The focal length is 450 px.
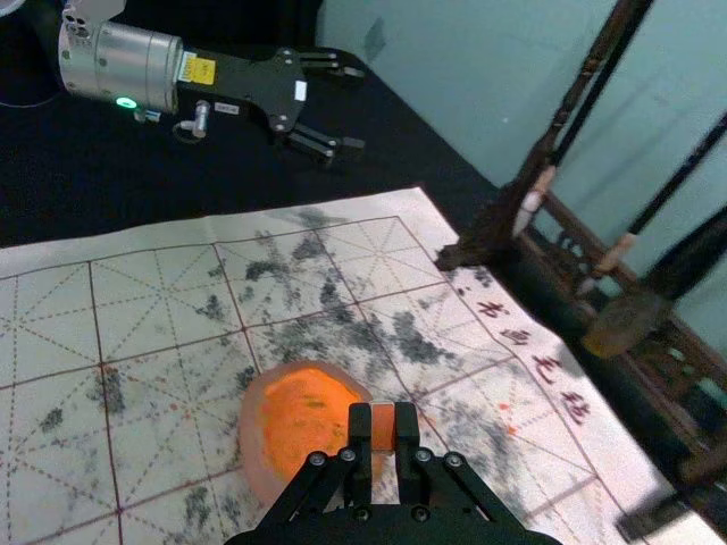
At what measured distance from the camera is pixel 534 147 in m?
0.366

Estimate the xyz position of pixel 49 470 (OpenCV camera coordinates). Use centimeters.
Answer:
(-17.7, 11.3, 25.2)

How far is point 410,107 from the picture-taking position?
0.681 meters

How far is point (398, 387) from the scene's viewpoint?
0.335 meters

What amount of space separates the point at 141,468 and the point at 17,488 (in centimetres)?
6.2

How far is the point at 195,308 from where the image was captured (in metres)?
0.349

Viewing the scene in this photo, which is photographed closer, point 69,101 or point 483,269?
point 483,269

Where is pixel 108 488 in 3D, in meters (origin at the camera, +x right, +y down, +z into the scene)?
(-0.143, 0.123, 0.252)

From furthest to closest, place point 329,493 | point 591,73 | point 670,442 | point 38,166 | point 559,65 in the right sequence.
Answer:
point 559,65 > point 38,166 > point 670,442 > point 591,73 > point 329,493

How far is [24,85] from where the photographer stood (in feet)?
1.097

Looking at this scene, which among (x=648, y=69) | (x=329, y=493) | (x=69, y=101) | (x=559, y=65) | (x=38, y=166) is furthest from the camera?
(x=69, y=101)

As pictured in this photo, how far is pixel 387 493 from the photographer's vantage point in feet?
0.897

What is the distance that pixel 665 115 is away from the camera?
387 mm

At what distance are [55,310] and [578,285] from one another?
393 mm

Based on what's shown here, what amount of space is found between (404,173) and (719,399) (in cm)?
38.0

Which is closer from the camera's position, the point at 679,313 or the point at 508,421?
the point at 508,421

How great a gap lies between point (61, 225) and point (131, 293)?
0.103 m

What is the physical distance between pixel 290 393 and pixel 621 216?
35.8cm

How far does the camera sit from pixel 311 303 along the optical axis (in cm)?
37.6

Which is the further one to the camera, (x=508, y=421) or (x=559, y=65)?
(x=559, y=65)

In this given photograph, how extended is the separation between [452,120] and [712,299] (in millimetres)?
373

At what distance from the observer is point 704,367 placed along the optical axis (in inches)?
10.74

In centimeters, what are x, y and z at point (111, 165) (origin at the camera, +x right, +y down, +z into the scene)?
(-25.0, -10.8, 44.7)
